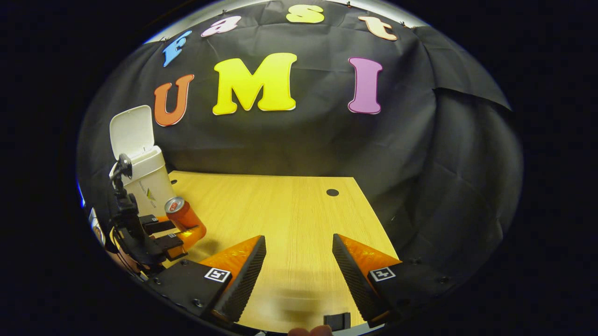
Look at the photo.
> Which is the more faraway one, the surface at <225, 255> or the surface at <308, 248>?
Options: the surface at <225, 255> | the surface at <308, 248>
the surface at <308, 248>
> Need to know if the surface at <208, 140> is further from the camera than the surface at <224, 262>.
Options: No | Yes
Yes
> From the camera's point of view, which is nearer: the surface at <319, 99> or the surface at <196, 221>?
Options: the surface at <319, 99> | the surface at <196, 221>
the surface at <196, 221>
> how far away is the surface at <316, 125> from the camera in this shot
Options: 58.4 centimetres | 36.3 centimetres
58.4 centimetres
